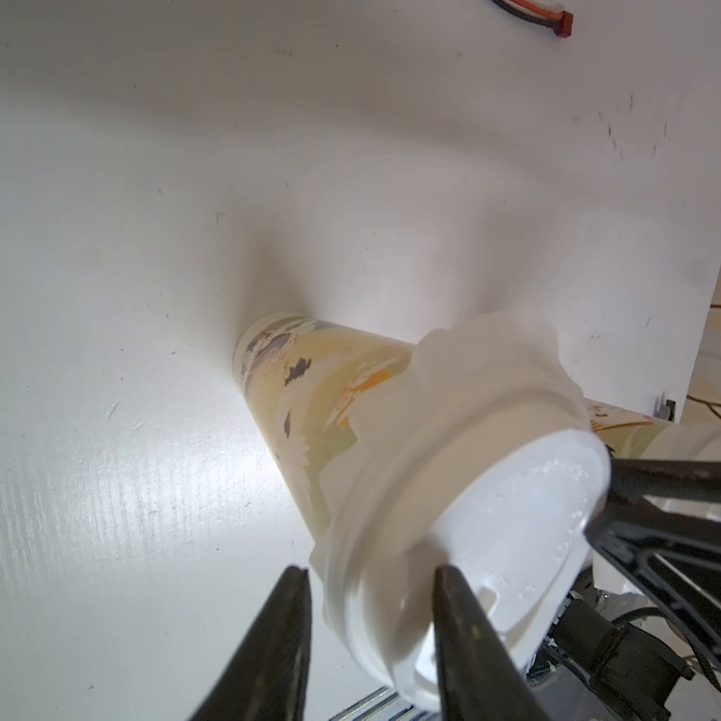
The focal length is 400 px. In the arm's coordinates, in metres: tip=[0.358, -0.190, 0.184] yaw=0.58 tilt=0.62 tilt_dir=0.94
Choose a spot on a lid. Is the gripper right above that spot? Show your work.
Lid: at (502, 517)
Where the gripper would land: (373, 588)
Gap right in the picture ≈ 0.033 m
Gap up in the picture ≈ 0.011 m
Picture right, in the arm's axes = (cos(yaw), sin(yaw)) = (cos(0.58), sin(0.58)) = (0.836, 0.548)
Picture up, in the arm's axes = (-sin(yaw), cos(yaw)) = (-0.548, 0.836)
Move = gap right × picture right + gap up × picture up = 0.033 × (0.836, 0.548) + 0.011 × (-0.548, 0.836) = (0.022, 0.027) m
New position = tip + move = (0.358, -0.190) + (0.022, 0.027) = (0.380, -0.163) m
Length of the move = √(0.022² + 0.027²) = 0.035 m
Lined up (within 0.02 m)? 0.035 ≥ 0.02, so no
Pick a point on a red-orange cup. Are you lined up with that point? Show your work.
Red-orange cup: at (326, 400)
Where the gripper would land: (373, 588)
Gap right in the picture ≈ 0.013 m (measured parallel to the ground, though from here the point appears left of the landing spot)
Gap up in the picture ≈ 0.026 m
Picture right, in the arm's axes = (cos(yaw), sin(yaw)) = (cos(0.58), sin(0.58)) = (0.836, 0.548)
Picture up, in the arm's axes = (-sin(yaw), cos(yaw)) = (-0.548, 0.836)
Move = gap right × picture right + gap up × picture up = 0.013 × (0.836, 0.548) + 0.026 × (-0.548, 0.836) = (-0.003, 0.029) m
New position = tip + move = (0.358, -0.190) + (-0.003, 0.029) = (0.355, -0.161) m
Length of the move = √((-0.003)² + 0.029²) = 0.029 m
Lined up (within 0.02 m)? 0.029 ≥ 0.02, so no
